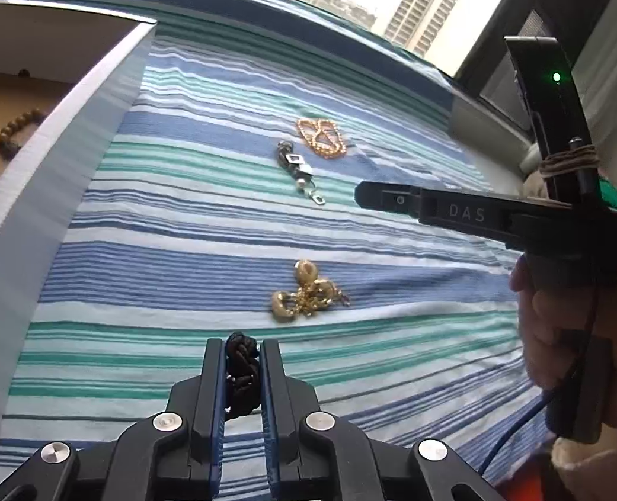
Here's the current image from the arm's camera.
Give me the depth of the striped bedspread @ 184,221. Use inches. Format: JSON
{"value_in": 11.6}

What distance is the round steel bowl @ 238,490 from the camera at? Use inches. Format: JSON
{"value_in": null}

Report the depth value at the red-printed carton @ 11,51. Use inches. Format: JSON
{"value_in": null}

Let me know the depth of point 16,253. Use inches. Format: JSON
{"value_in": 5.1}

